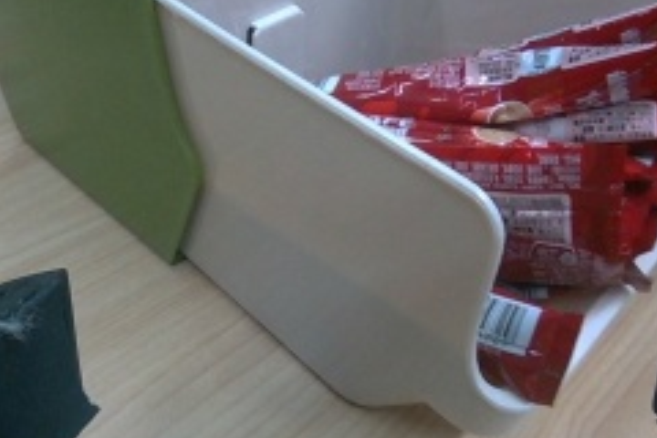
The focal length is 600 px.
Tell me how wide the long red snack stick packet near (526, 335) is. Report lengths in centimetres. It's about 2.0 cm across.
